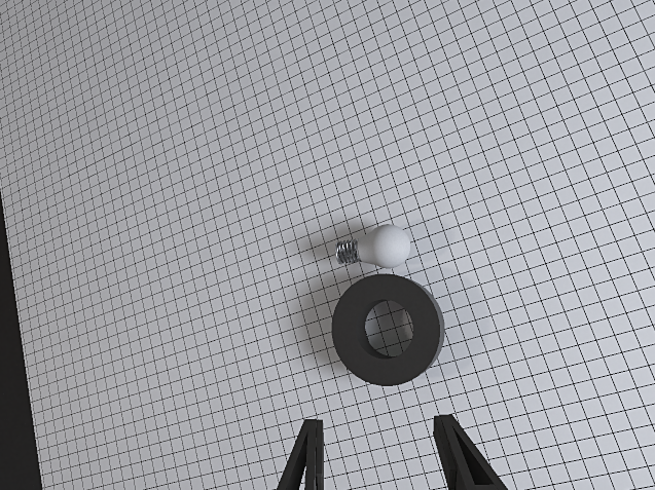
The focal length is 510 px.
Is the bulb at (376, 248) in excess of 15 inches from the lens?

no

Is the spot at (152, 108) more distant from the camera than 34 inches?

no

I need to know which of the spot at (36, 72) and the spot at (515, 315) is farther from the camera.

the spot at (36, 72)

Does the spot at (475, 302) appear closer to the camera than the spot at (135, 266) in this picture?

yes

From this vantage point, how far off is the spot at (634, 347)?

9.8 inches

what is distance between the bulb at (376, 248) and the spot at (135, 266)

7.3 inches

